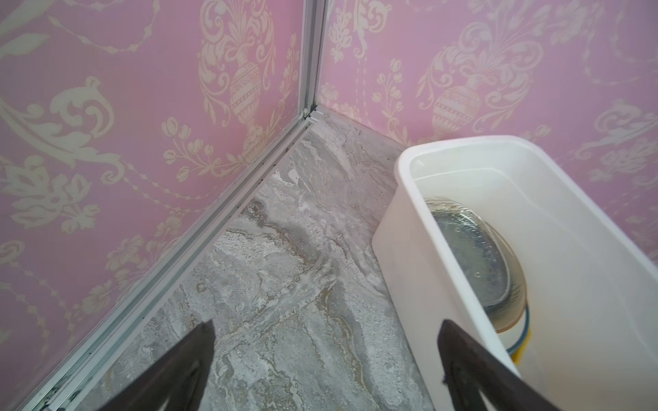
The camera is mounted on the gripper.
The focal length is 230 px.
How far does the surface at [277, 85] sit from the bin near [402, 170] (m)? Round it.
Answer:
0.34 meters
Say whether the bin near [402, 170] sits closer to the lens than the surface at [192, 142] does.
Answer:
yes
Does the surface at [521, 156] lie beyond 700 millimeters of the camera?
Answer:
no
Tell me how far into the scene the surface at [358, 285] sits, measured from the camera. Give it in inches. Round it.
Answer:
14 inches
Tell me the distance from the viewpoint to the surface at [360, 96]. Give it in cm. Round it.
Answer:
55 centimeters
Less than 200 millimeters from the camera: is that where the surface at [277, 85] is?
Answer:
no
